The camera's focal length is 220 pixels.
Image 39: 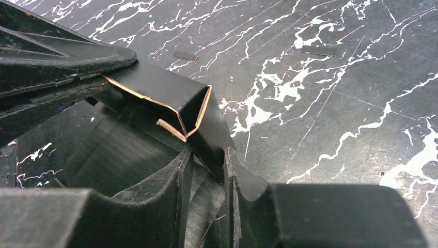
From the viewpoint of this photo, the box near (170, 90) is 4.7 inches away.
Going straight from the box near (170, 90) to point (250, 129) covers 3.4 inches.
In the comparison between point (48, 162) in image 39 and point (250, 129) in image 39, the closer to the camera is point (250, 129) in image 39.
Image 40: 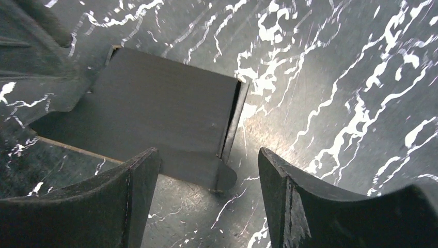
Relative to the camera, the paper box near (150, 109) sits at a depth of 8.9 inches.
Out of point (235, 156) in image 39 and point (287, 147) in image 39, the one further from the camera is point (287, 147) in image 39.
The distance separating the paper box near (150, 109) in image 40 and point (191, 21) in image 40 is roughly 4.0 inches.
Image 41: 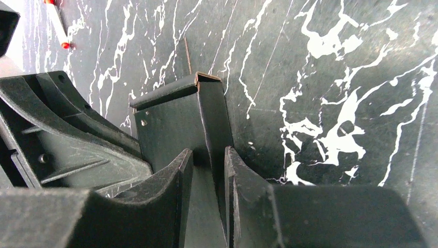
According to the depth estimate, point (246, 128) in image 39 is 7.3 inches from the camera.
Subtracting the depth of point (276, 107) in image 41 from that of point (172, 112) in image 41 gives 0.8 inches.
